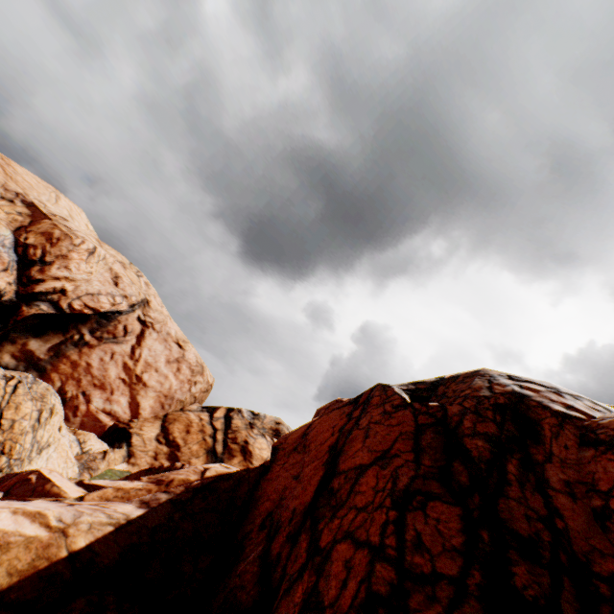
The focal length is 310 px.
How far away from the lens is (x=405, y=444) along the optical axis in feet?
29.7

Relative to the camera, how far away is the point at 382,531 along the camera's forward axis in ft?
21.9

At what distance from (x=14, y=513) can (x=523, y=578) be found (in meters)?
12.3

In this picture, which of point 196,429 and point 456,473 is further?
point 196,429

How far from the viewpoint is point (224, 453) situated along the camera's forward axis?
33.8 meters

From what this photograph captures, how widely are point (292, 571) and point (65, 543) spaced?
6246 millimetres

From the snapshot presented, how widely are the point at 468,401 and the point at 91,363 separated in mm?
36949

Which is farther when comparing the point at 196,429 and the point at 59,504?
the point at 196,429

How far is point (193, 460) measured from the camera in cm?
3222

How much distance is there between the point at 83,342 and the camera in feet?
109

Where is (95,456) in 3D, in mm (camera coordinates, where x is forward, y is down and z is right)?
(26625, 12938, -18346)

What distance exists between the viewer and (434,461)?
8.48 meters

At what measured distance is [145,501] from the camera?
11422 millimetres

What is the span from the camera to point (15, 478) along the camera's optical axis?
47.3 ft

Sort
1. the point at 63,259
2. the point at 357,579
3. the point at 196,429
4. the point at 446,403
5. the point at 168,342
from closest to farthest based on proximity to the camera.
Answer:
1. the point at 357,579
2. the point at 446,403
3. the point at 63,259
4. the point at 196,429
5. the point at 168,342

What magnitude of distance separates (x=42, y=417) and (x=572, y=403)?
30350mm

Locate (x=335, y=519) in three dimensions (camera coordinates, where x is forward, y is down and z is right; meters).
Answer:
(8.06, 5.58, 0.74)

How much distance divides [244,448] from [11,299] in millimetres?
26909

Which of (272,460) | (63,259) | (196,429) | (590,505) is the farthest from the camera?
(196,429)

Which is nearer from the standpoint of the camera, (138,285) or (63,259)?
(63,259)

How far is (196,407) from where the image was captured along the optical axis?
4016 centimetres

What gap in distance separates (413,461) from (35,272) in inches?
1449

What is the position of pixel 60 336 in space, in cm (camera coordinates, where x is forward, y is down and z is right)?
(3216, 306, -2578)
